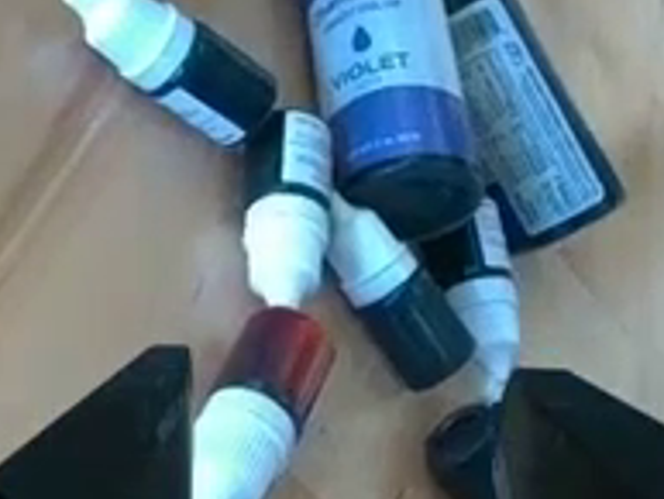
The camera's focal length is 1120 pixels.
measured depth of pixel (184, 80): 0.22 m
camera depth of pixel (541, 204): 0.30 m
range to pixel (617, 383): 0.33 m
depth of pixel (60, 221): 0.19 m
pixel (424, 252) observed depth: 0.27 m
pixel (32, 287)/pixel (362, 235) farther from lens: pixel (362, 235)
